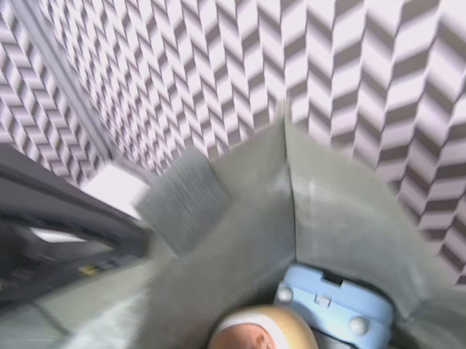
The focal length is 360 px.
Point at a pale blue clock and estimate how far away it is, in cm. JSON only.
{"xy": [333, 306], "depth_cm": 19.6}
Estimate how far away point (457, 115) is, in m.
0.249
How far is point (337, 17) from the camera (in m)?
0.263
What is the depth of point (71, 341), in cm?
17.9
